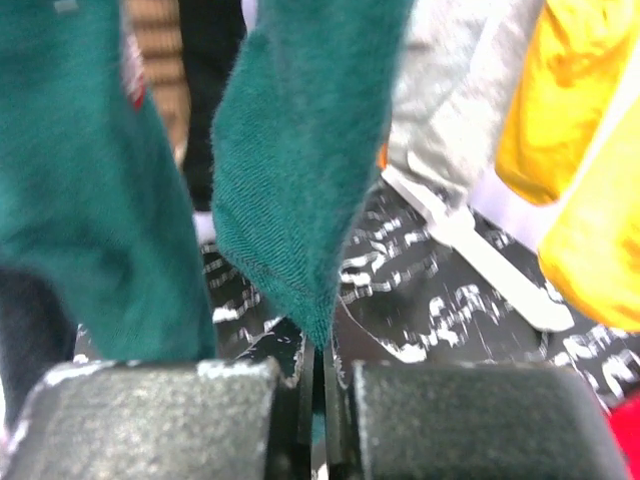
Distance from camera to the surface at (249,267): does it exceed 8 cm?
yes
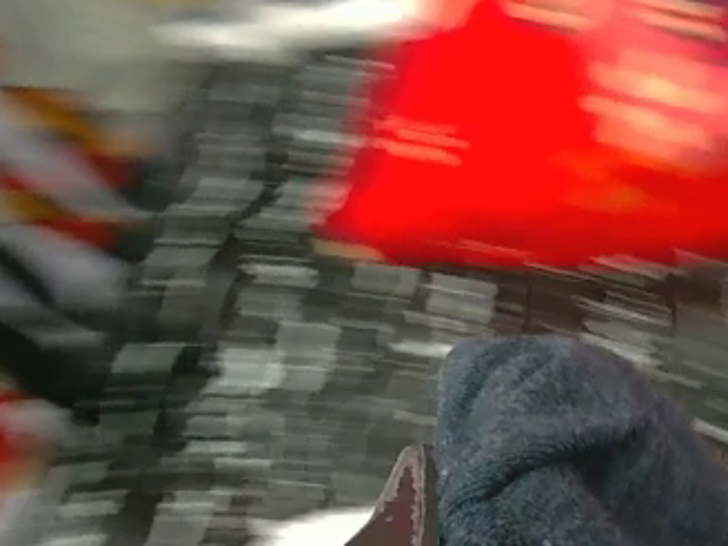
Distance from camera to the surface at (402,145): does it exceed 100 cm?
no
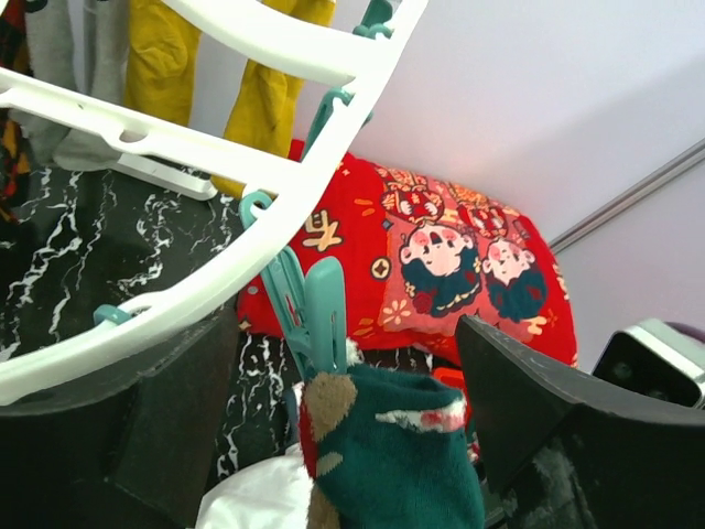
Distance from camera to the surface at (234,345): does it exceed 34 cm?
no
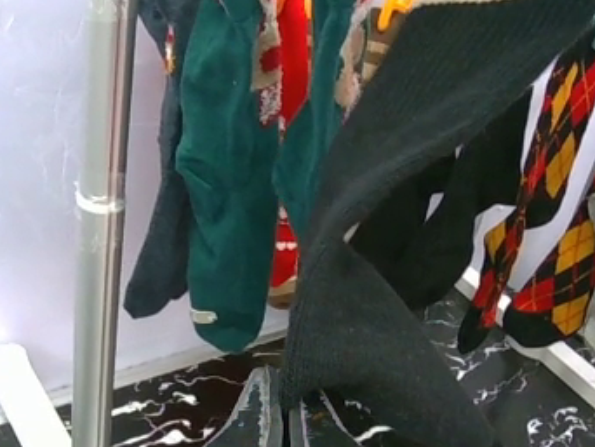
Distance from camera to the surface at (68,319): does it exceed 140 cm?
no
